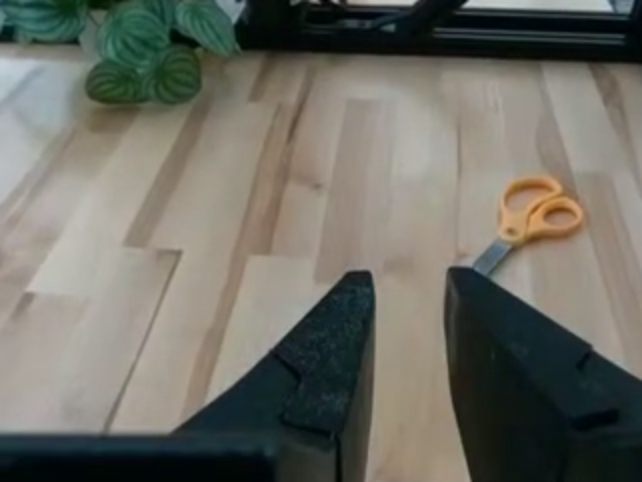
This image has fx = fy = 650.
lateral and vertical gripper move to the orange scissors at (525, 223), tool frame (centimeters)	10.5 right and 11.8 down
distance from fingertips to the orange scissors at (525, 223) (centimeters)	33.9
